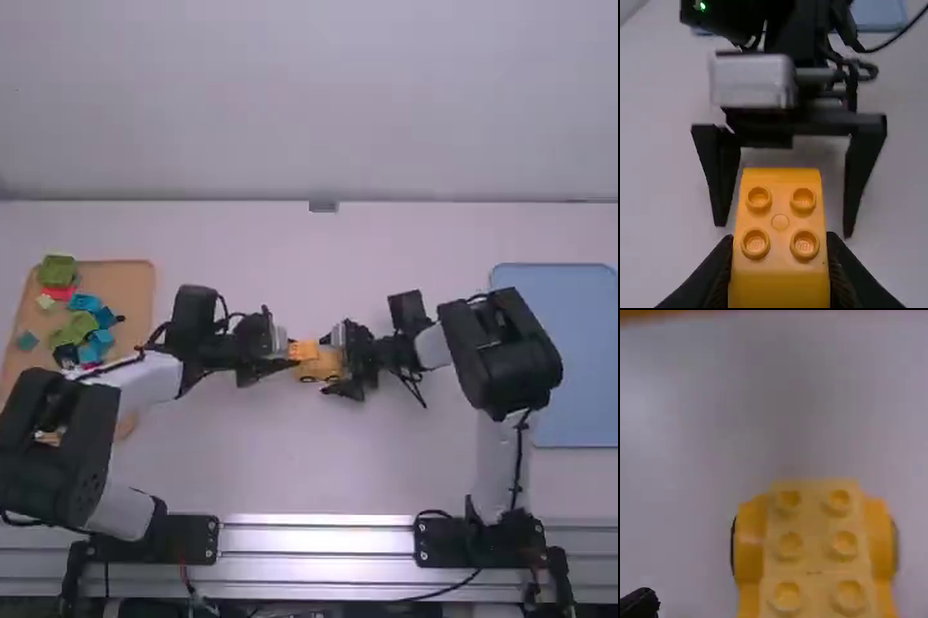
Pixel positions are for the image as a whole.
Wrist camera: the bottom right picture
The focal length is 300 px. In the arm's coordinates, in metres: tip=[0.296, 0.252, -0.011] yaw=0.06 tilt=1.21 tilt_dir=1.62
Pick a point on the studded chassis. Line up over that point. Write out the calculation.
Studded chassis: pixel (816, 559)
Where the gripper would land: (803, 603)
Error right in the picture: about 0.004 m
Error up in the picture: about 0.009 m
Picture right, in the arm's axes = (cos(yaw), sin(yaw)) = (cos(0.06), sin(0.06)) = (0.998, 0.060)
Picture up, in the arm's axes = (-sin(yaw), cos(yaw)) = (-0.060, 0.998)
Move = error right * picture right + error up * picture up = 0.004 * (0.998, 0.060) + 0.009 * (-0.060, 0.998) = (0.003, 0.009) m
Goal = tip + move = (0.296, 0.252) + (0.003, 0.009) = (0.299, 0.261) m
Length of the move = sqrt(0.003^2 + 0.009^2) = 0.009 m
Lined up before moving (within 0.02 m)? 0.009 < 0.02, so yes
